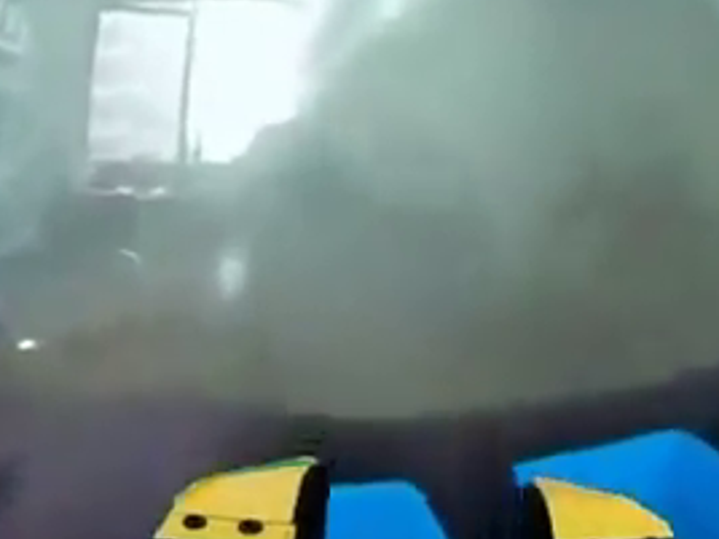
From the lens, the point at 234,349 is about 46.7 cm away.
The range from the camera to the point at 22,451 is 35.6 cm.
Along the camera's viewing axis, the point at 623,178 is 49.0 cm out.
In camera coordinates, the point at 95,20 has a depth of 39.3 cm.
